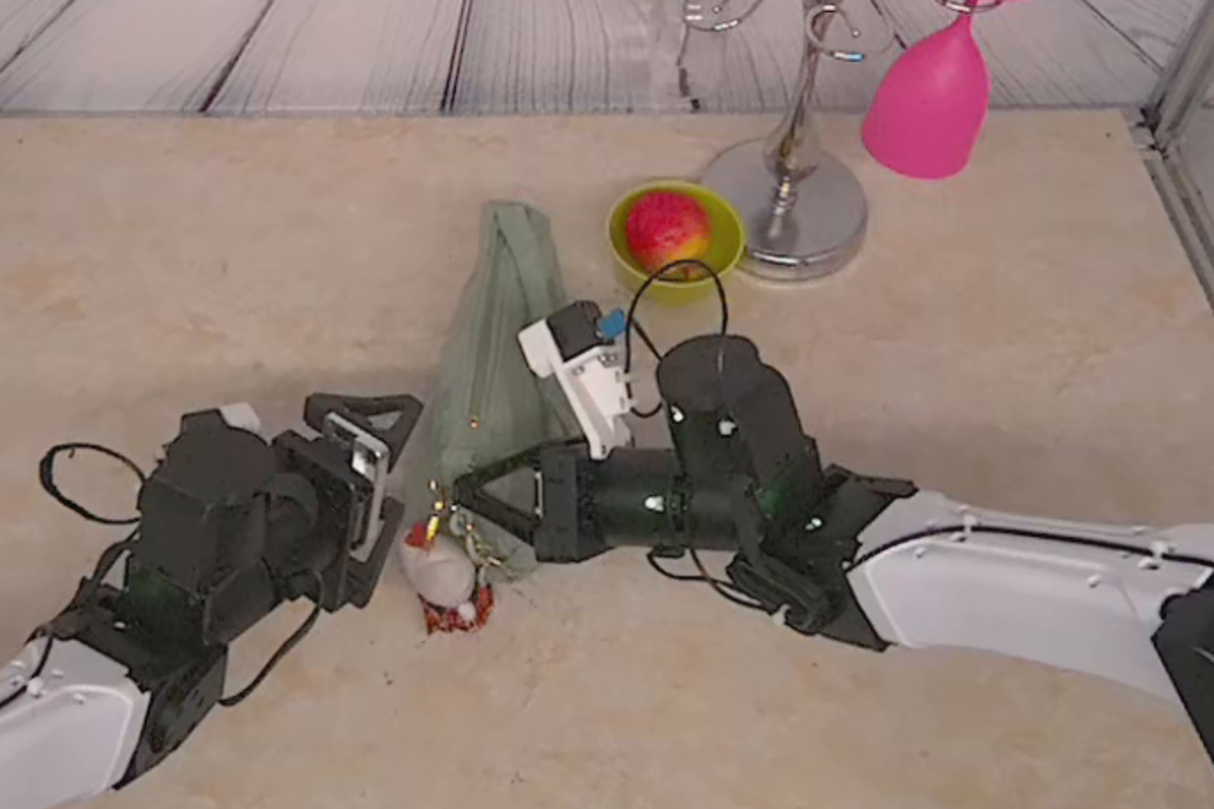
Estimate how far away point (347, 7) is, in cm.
117.5
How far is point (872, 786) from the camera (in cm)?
85.5
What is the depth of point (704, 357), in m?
0.714
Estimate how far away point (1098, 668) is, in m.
0.544
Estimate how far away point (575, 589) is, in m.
0.938
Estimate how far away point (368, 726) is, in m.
0.881
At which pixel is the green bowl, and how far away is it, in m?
(675, 242), 1.066 m
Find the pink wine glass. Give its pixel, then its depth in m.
(923, 115), 0.992 m
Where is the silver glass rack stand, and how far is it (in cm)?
(794, 209), 114.8 cm
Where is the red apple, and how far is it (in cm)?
(670, 235), 106.7 cm
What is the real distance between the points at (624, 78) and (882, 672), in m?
0.569
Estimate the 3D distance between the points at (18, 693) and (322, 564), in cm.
22.4
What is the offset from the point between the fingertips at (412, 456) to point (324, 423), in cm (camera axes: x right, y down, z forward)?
-4.9, -3.4, -8.0
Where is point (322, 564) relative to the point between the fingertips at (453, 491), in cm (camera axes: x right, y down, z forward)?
-7.5, 2.9, -6.2
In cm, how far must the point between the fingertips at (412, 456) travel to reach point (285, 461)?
10.8
